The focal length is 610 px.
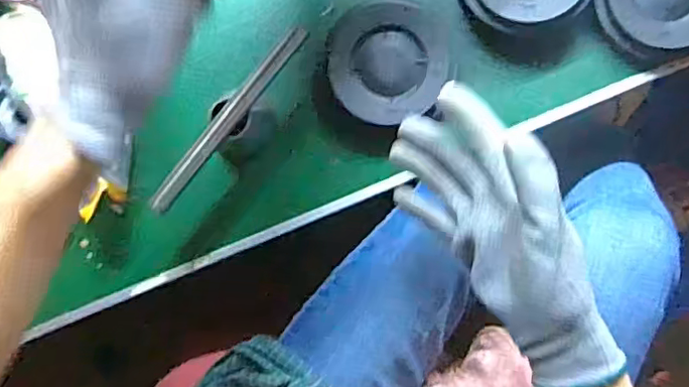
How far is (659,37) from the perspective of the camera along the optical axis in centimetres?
53.0

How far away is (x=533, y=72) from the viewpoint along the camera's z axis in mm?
562

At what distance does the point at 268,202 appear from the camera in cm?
61.0

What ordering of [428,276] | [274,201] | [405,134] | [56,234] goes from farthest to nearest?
[274,201] → [428,276] → [405,134] → [56,234]

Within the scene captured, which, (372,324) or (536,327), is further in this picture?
(372,324)

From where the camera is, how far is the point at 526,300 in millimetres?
361

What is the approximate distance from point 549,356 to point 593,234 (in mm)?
148

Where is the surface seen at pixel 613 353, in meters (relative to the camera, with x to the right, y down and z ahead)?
(0.163, 0.096, 0.364)

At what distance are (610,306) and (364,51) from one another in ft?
0.993

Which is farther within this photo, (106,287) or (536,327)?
(106,287)

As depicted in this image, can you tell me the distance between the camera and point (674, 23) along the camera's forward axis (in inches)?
20.79

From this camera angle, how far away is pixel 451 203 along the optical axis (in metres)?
0.424

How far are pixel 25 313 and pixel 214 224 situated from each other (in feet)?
0.787

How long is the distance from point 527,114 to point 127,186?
1.275 feet

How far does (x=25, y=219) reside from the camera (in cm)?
33.6

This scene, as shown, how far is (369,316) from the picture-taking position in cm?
52.0

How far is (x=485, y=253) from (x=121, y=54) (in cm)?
25.2

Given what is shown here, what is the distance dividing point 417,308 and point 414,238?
6.4cm

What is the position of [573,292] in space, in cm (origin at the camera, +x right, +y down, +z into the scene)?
(13.2, 5.7, 34.8)

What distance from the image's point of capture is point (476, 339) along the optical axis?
1.877 feet

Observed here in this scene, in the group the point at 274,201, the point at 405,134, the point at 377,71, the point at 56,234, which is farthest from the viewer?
the point at 274,201

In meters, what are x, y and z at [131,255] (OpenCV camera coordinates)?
(-0.212, 0.062, 0.607)

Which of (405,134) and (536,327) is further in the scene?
(405,134)
